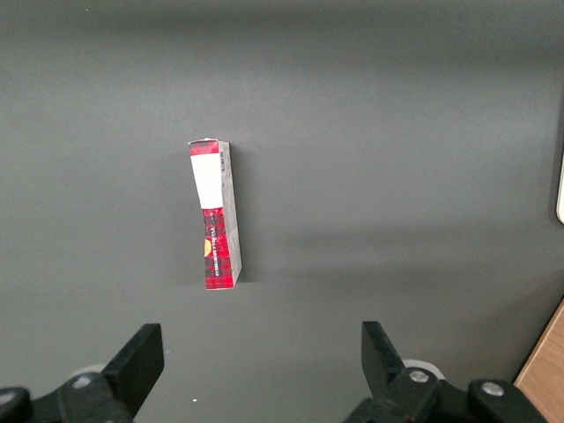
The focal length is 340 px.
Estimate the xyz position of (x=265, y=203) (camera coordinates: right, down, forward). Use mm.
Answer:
(-29, -20, 531)

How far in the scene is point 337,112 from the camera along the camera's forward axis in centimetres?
50.3

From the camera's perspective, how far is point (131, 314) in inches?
22.61

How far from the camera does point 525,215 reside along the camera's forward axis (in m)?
0.538

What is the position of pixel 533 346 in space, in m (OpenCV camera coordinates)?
(0.430, 0.226, 0.587)

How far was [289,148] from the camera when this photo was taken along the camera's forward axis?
0.513 metres

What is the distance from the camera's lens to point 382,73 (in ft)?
1.609

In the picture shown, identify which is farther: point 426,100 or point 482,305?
point 482,305

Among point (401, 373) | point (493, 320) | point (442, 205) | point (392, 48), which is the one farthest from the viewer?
point (493, 320)

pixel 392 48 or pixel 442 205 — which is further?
pixel 442 205

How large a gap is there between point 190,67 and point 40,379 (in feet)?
1.965

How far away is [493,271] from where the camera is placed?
0.556m

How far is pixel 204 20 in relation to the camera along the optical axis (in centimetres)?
47.8

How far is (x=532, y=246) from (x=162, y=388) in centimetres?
68.6

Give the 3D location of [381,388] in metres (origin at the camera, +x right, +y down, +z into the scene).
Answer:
(0.030, 0.054, 0.107)

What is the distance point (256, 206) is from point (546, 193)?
1.487ft

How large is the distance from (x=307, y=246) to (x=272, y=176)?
0.123 metres

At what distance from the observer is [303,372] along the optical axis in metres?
0.597

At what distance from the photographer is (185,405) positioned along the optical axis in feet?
2.006

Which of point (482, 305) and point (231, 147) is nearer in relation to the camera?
point (231, 147)

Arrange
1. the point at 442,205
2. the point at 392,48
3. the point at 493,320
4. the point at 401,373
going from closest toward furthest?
the point at 401,373
the point at 392,48
the point at 442,205
the point at 493,320

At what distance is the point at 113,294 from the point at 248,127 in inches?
13.88

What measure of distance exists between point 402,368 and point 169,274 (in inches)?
19.98
